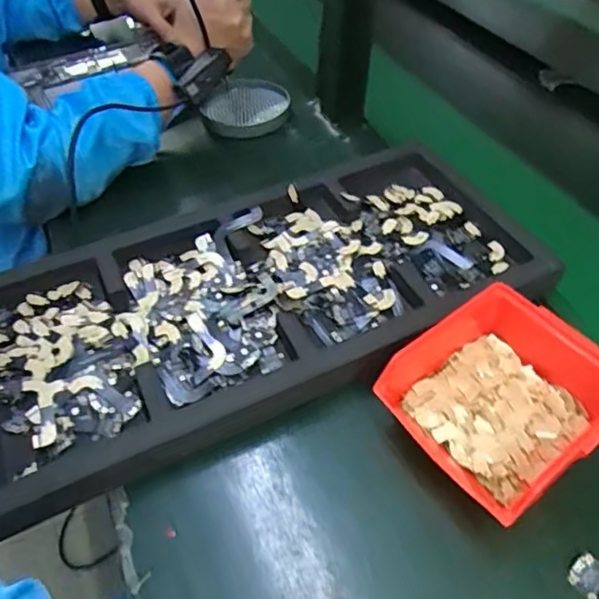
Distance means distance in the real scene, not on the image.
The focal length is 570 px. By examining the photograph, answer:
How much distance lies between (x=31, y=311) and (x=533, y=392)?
419mm

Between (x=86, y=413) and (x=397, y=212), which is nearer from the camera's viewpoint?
(x=86, y=413)

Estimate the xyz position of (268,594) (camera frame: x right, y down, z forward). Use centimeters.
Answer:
(-1.9, 17.8, 36.8)

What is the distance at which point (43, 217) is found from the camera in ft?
1.941

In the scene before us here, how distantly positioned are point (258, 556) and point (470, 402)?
0.602 feet

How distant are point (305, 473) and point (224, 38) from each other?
1.534 feet

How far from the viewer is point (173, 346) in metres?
0.471

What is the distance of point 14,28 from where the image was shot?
89.3 centimetres

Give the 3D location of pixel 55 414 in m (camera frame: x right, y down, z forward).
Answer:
(-0.180, 0.083, 0.434)

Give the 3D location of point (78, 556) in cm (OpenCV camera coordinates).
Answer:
(-38.1, 43.9, 103.6)

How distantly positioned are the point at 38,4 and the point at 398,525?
2.824 feet

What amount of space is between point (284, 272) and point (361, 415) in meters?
0.150

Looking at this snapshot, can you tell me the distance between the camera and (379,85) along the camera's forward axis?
650 mm

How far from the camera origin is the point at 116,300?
19.49 inches

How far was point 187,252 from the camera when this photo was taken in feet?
1.791

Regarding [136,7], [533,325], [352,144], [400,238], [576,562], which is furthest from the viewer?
[136,7]

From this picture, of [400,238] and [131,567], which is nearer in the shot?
[131,567]

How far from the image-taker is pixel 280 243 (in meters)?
0.546

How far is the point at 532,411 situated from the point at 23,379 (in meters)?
0.385

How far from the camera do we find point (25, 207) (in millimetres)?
571

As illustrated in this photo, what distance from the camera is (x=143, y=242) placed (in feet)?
1.755

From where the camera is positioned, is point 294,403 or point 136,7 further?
point 136,7

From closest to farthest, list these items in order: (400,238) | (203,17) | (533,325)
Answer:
1. (533,325)
2. (400,238)
3. (203,17)
